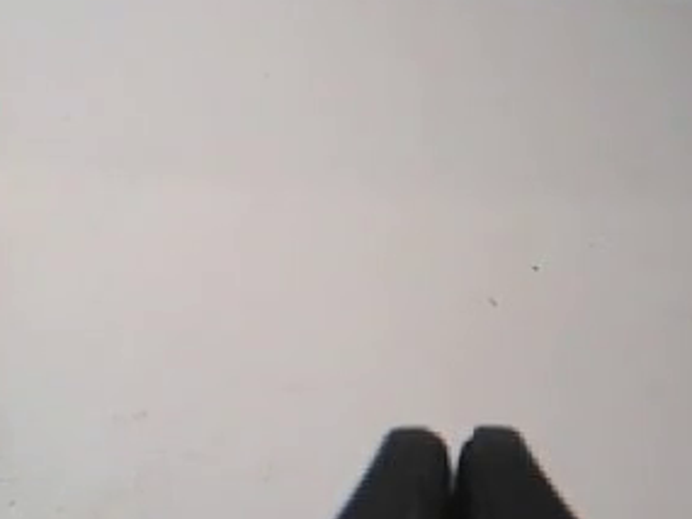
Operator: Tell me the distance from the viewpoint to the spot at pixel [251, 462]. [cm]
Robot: 37 centimetres
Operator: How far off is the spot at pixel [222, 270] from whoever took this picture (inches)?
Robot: 18 inches
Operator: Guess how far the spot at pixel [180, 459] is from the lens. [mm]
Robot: 373 millimetres
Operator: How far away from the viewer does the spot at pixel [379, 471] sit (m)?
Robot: 0.11 metres
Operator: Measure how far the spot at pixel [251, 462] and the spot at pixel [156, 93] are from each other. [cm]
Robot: 25 centimetres
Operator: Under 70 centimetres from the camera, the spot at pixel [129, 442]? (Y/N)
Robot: Y
